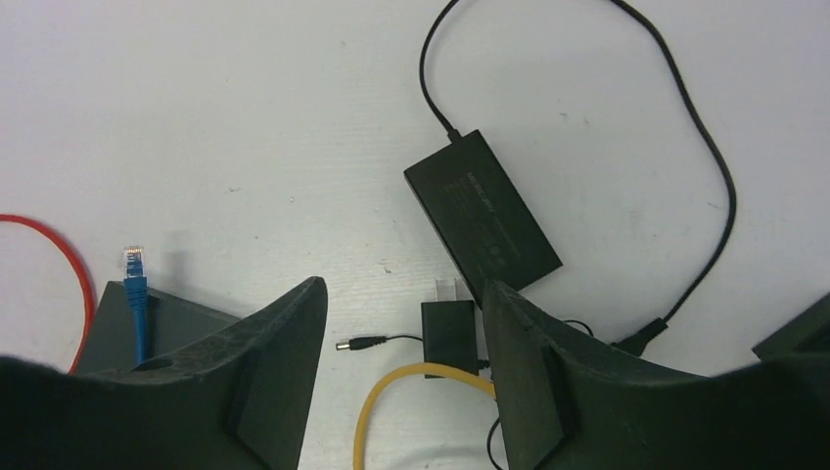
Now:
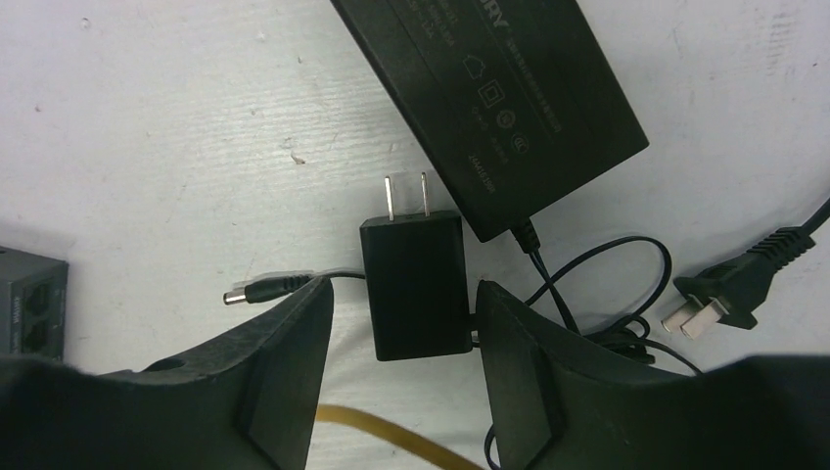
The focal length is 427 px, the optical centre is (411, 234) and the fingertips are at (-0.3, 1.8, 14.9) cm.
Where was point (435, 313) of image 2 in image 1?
[459, 354]
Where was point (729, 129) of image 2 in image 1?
[617, 264]
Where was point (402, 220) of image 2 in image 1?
[443, 300]
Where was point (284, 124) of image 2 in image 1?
[382, 252]
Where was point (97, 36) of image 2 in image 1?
[295, 205]
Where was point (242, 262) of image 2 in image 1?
[348, 327]
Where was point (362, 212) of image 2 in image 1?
[419, 301]
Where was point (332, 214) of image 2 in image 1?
[402, 302]
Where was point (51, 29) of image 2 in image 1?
[274, 201]
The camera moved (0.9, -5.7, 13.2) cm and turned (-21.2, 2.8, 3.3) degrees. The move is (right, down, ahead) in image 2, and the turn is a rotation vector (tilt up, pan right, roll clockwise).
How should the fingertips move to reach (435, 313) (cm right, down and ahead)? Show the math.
Same point in image 1: (459, 354)
Lens distortion: small
Without the rotation = (459, 354) rotated by (21.2, -2.8, -3.3) degrees = (439, 191)
Disparity in y = 191 - 313 = -122 px
Pixels from centre = 191 - 234 = -43 px
Depth = (focal length * move down - pixels from centre * move ahead) / disparity = (427 * (-5.7) - (-43) * 13.2) / (-122) = (-2433.9 - (-567.6)) / (-122) = -1866.3 / (-122) = 15.3 cm
Right of the camera = (x - centre x) * depth / focal length = (435 - 411) * 15.3 / 427 = 0.9 cm
Down from the camera = (y - centre y) * depth / focal length = (313 - 234) * 15.3 / 427 = 2.8 cm
Offset = (right, down, depth) - fingertips = (0.9, 2.8, 15.3) - (-0.3, 1.8, 14.9) = (1.2, 1.0, 0.4) cm
Would closing now pinch that exact spot? yes
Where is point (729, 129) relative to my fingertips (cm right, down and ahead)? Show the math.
Same point in image 1: (617, 264)
Lens distortion: small
Without the rotation = (617, 264) rotated by (21.2, -2.8, -3.3) degrees = (598, 91)
Disparity in x = 598 - 729 = -131 px
Pixels from centre = 598 - 411 = 187 px
Depth = (focal length * move right - pixels from centre * move ahead) / disparity = (427 * 0.9 - 187 * 13.2) / (-131) = (384.3 - 2468.4) / (-131) = -2084.1 / (-131) = 15.9 cm
Right of the camera ~ 12.0 cm
Down from the camera ~ -4.0 cm
Offset = (right, down, depth) - fingertips = (12.0, -4.0, 15.9) - (-0.3, 1.8, 14.9) = (12.3, -5.8, 1.0) cm
Would closing now pinch that exact spot? no
